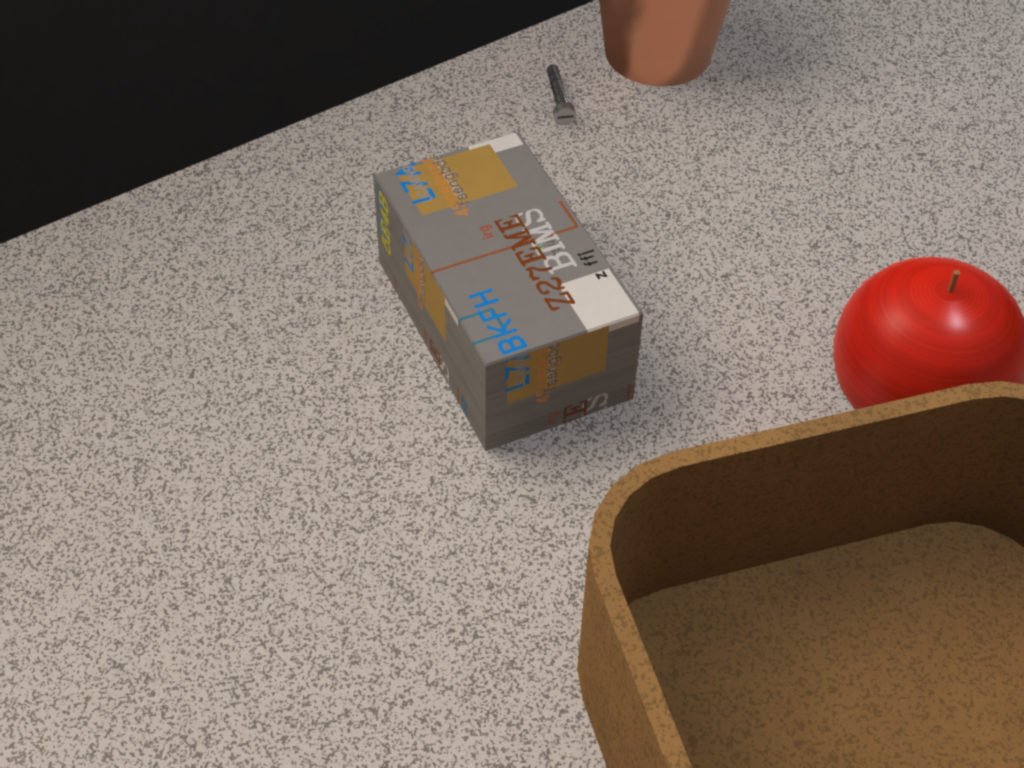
| the bolt @ (562, 106)-the box @ (506, 289) closer to camera | box |
| camera-nearest of the spot at pixel (132, 502) and the spot at pixel (36, 195) | spot at pixel (132, 502) |
| the bolt @ (562, 106)–the box @ (506, 289) distance (m) | 0.170 |
| real distance the spot at pixel (469, 243) to the spot at pixel (36, 195) (m) | 0.342 |
